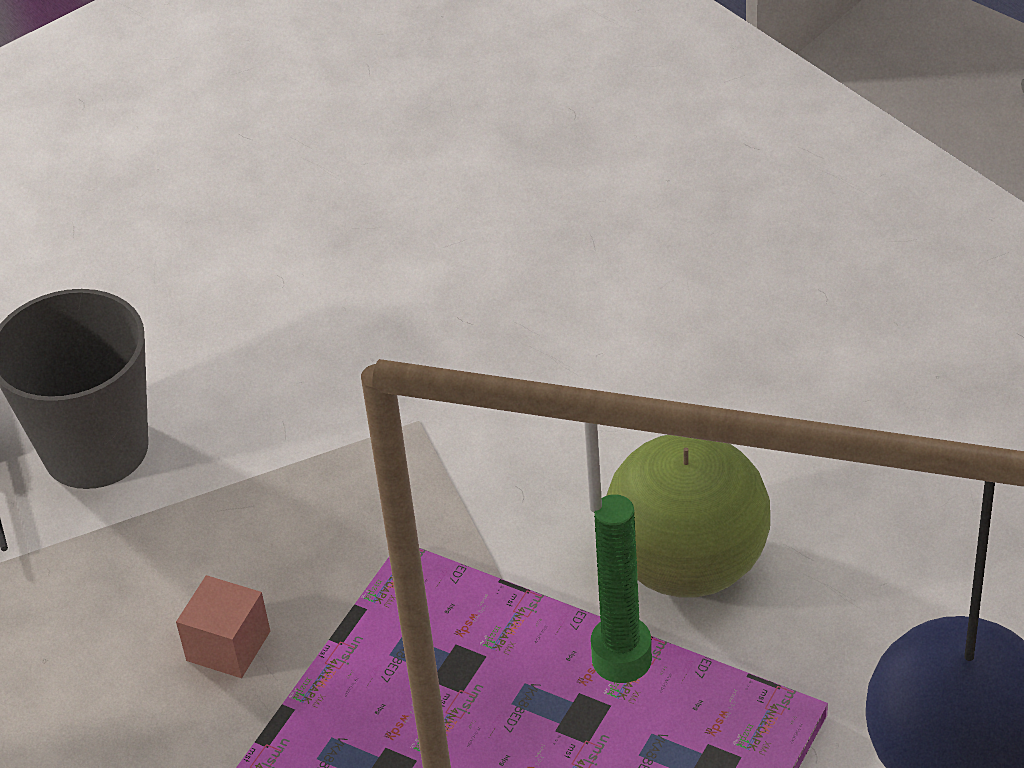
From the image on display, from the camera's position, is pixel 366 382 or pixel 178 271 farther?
pixel 178 271

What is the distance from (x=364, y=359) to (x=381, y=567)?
0.164 meters

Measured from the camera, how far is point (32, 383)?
1.296 metres

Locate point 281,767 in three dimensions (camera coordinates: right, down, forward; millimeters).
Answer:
(-111, 184, 1144)

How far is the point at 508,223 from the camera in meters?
1.420

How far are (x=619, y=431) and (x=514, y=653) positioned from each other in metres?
0.168

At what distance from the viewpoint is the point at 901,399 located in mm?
1300

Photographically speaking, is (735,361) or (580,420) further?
(735,361)

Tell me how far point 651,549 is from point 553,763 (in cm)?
11.6

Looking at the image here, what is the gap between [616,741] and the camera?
3.745ft

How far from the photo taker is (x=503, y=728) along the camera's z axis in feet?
3.777

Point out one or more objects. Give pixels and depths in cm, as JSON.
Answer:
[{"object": "bolt", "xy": [618, 596], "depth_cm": 70.7}, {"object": "cup", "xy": [74, 361], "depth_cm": 130.8}]

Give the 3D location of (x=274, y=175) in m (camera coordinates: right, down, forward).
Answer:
(-0.146, -0.128, 1.464)

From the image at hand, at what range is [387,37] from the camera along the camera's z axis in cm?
155.3

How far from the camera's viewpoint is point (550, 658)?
117.9 cm

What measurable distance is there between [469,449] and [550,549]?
8.5cm

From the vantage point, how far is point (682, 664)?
117.1 cm

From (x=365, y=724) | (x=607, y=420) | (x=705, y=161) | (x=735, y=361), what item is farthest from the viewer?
(x=705, y=161)
